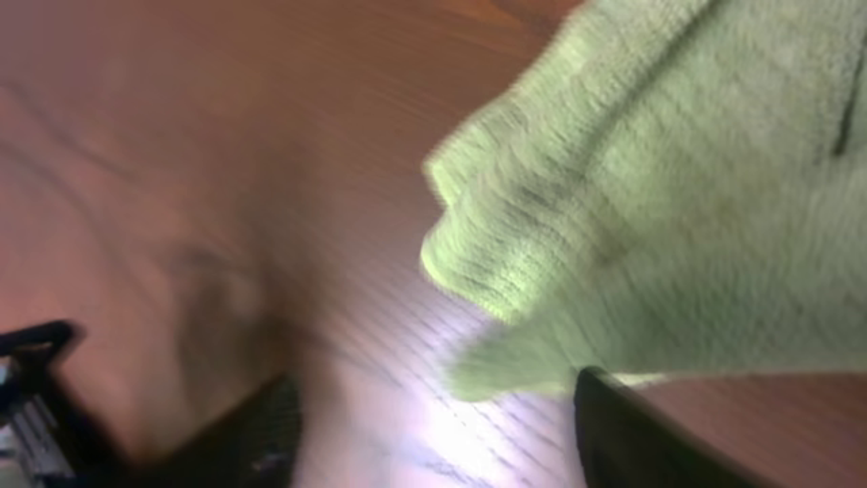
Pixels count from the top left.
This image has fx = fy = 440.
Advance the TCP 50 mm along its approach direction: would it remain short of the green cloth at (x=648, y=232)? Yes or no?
Yes
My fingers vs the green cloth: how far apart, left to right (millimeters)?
82 mm right
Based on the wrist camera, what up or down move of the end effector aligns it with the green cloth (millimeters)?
6 mm up
